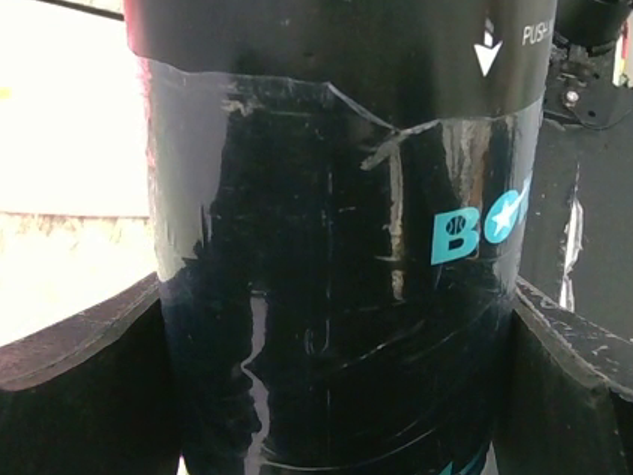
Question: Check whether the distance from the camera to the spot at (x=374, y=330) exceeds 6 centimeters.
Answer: yes

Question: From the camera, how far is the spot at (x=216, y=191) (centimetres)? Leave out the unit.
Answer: 7.8

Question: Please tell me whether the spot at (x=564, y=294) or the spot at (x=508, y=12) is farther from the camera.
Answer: spot at (x=564, y=294)

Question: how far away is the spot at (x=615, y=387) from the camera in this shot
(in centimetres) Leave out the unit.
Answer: 6.9

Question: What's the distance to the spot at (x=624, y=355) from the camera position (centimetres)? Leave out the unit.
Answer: 8.2

